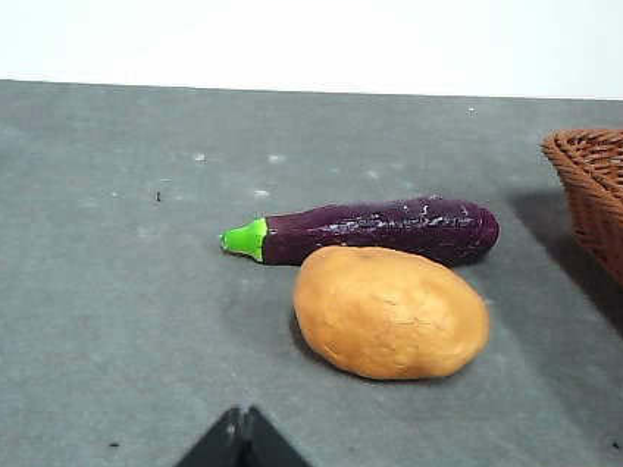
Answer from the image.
Along the tool axis, the tuber at pixel (390, 312) sits beyond the tool tip by 16 centimeters.
The arm's lateral step to align the jaws with the tuber at pixel (390, 312) is 7 centimeters right.
